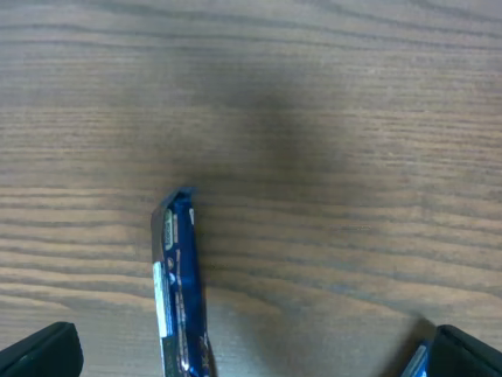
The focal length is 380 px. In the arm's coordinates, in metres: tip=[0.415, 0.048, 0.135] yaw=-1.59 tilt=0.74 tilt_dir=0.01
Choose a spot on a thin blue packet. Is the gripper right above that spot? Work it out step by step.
Thin blue packet: at (179, 291)
Where the gripper would land: (252, 331)
Offset right in the picture ~ -0.041 m
Offset up in the picture ~ 0.021 m
Picture right, in the arm's axes = (cos(yaw), sin(yaw)) = (cos(-1.59), sin(-1.59)) = (-0.019, -1.000)
Picture up, in the arm's axes = (-sin(yaw), cos(yaw)) = (1.000, -0.019)
Move = offset right * picture right + offset up * picture up = -0.041 * (-0.019, -1.000) + 0.021 * (1.000, -0.019) = (0.022, 0.041) m
Target = tip + move = (0.415, 0.048) + (0.022, 0.041) = (0.437, 0.089) m
Distance to move = sqrt(0.022**2 + 0.041**2) = 0.047 m
Lined up (within 0.02 m)? 0.047 >= 0.02, so no
